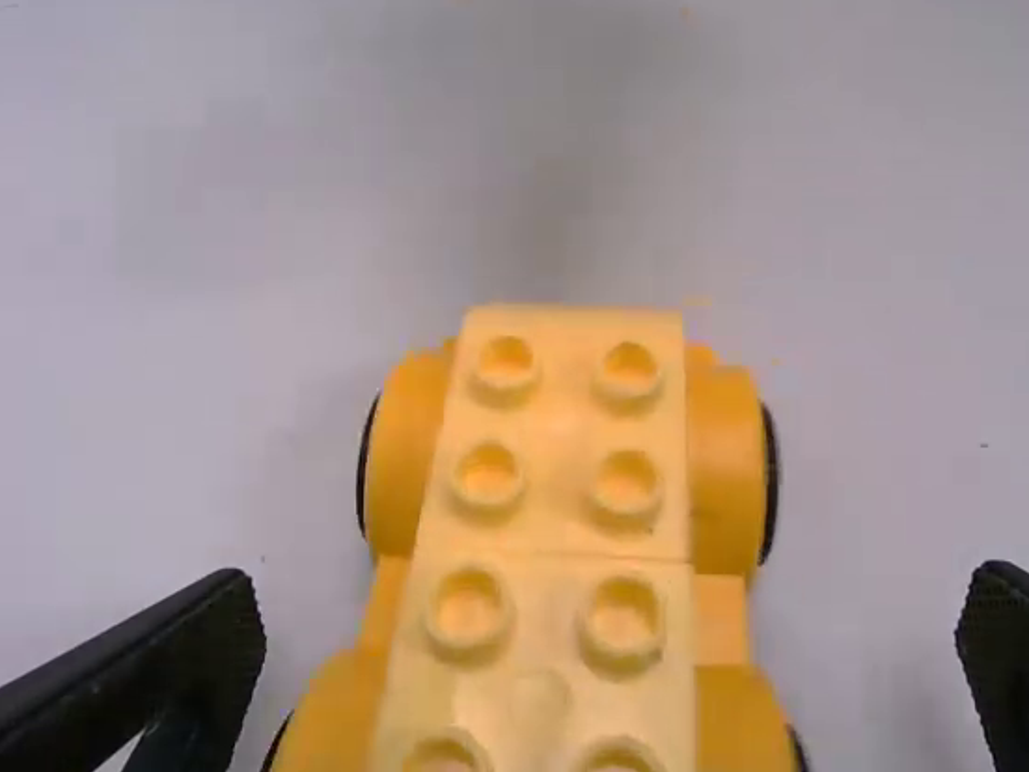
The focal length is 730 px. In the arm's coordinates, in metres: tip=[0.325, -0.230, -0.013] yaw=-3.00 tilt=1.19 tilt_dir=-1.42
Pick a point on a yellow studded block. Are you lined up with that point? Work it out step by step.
Yellow studded block: pixel (541, 670)
Going straight down, the gripper lands at: (612, 606)
Offset right in the picture ≈ -0.007 m
Offset up in the picture ≈ -0.012 m
Picture right, in the arm's axes = (cos(yaw), sin(yaw)) = (cos(-3.00), sin(-3.00)) = (-0.990, -0.141)
Picture up, in the arm's axes = (-sin(yaw), cos(yaw)) = (0.141, -0.990)
Move = offset right * picture right + offset up * picture up = -0.007 * (-0.990, -0.141) + (-0.012) * (0.141, -0.990) = (0.005, 0.013) m
Goal = tip + move = (0.325, -0.230) + (0.005, 0.013) = (0.330, -0.217) m
Length of the move = sqrt(0.005^2 + 0.013^2) = 0.014 m
Lined up (within 0.02 m)? 0.014 < 0.02, so yes
